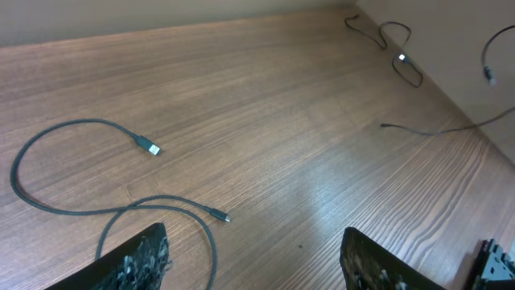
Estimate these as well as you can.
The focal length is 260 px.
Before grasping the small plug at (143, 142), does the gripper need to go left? yes
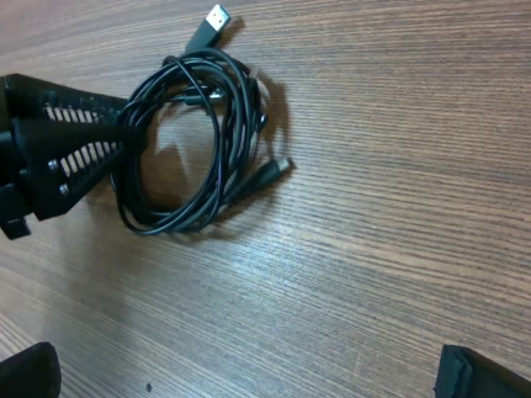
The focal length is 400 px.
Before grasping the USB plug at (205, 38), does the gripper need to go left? yes
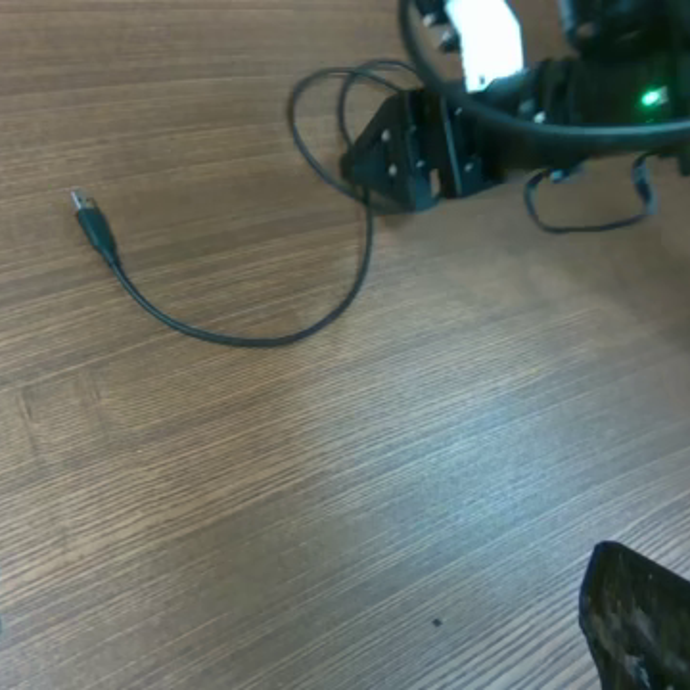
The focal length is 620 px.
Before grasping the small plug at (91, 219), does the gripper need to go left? yes
